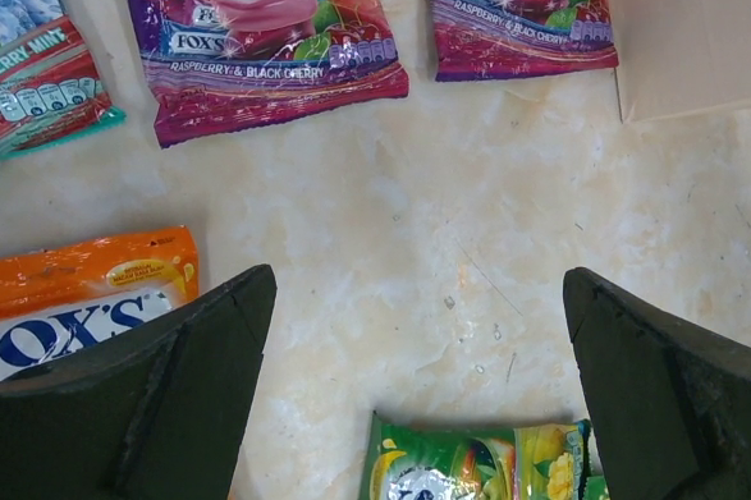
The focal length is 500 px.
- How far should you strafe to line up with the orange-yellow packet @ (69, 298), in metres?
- Roughly 0.161m left.
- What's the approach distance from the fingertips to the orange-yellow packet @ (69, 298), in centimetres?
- Something like 3.5cm.
